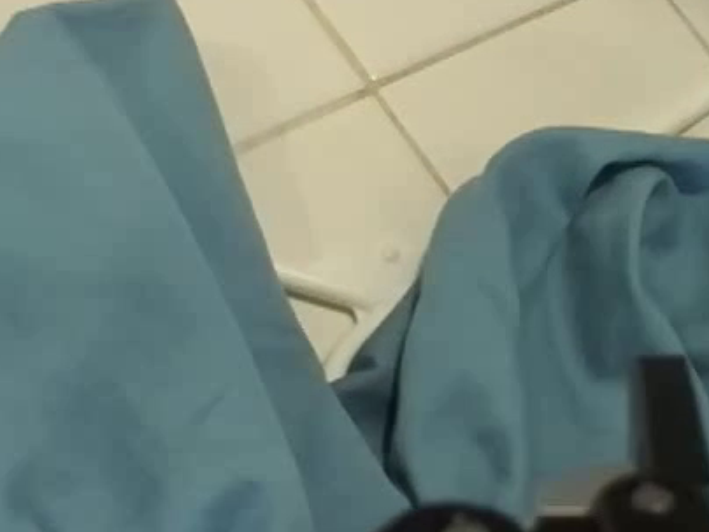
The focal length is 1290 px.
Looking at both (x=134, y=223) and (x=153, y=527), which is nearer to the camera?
(x=153, y=527)

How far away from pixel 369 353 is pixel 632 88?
5.37 inches

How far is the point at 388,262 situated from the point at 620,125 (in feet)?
0.305

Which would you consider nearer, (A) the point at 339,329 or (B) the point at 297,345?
(B) the point at 297,345

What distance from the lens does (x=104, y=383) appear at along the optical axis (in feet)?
0.857

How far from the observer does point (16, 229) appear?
0.894 ft

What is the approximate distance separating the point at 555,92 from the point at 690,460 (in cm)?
25.9

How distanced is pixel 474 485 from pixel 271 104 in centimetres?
12.4

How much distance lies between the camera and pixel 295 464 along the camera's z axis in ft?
0.839

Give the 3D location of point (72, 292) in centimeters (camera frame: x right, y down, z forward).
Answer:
(-5.5, 0.5, 27.0)

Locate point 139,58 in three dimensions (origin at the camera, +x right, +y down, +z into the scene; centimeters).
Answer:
(-4.8, -4.8, 31.1)

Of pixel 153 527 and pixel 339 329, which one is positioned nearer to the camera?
pixel 153 527

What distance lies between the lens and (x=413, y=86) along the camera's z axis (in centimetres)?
36.5

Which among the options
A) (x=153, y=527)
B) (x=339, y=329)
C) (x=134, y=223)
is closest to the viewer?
(x=153, y=527)

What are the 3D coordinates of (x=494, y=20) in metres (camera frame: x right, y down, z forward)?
(0.042, -0.074, 0.384)

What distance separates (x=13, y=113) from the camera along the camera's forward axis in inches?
10.99

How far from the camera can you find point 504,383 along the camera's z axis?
0.944ft

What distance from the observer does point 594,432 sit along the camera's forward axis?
0.320 meters

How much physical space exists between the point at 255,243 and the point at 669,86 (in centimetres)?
15.6

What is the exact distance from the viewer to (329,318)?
0.326 meters

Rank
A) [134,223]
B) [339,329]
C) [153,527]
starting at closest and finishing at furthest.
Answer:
1. [153,527]
2. [134,223]
3. [339,329]

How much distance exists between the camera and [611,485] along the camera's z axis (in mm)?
128

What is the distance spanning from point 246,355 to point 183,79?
0.280 feet
